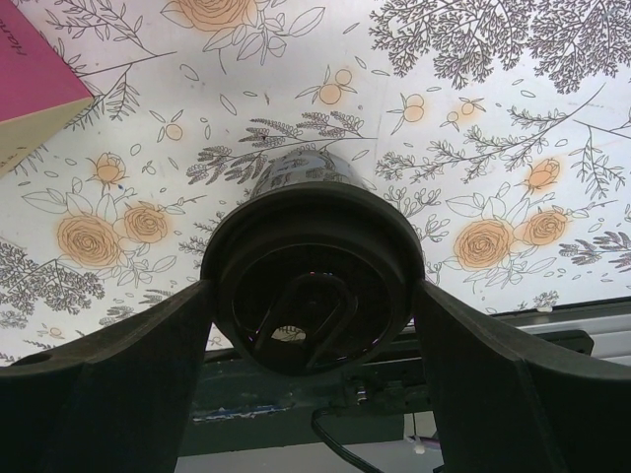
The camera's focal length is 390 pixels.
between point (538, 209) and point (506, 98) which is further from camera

My answer is point (538, 209).

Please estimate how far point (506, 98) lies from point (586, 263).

Close to 0.141 m.

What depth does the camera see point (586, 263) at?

I'd say 0.271 m.

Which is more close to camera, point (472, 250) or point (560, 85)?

It's point (560, 85).

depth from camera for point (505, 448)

Maybe 0.077 m.

